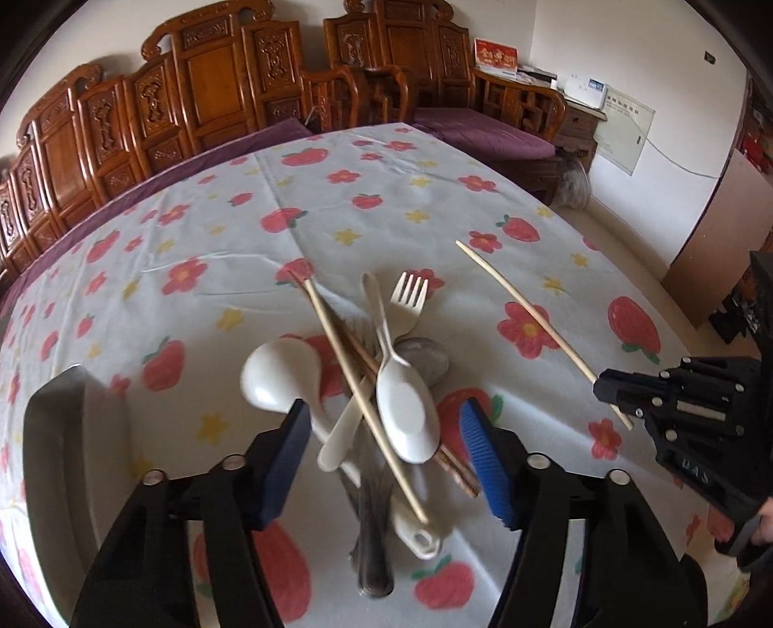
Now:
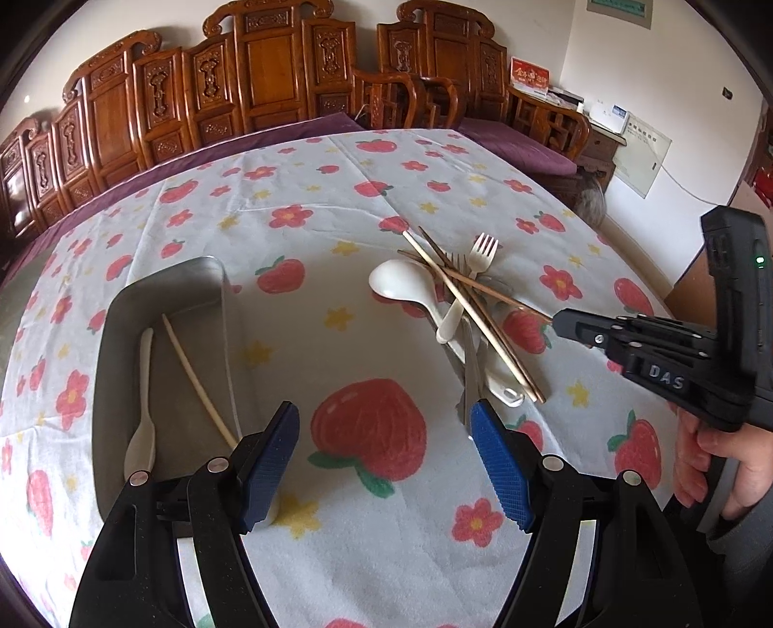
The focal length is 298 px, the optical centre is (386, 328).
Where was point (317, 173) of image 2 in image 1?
[227, 207]
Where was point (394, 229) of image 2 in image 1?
[293, 279]
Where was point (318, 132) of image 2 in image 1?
[263, 144]
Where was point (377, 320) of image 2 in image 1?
[253, 430]
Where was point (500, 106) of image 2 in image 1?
[467, 91]
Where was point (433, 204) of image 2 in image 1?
[353, 229]
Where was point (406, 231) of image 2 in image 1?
[308, 279]
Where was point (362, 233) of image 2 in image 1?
[254, 291]
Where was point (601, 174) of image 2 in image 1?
[582, 153]
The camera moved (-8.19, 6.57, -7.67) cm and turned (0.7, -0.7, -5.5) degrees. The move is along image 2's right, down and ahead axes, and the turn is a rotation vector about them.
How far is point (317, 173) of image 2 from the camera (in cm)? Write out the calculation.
Match in image 1: (227, 207)
Lens distortion: too large to triangulate
Depth by eye ≈ 40.6 cm
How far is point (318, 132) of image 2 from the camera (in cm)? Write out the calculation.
Match in image 1: (263, 144)
Lens distortion: too large to triangulate
Depth by eye ≈ 82.2 cm
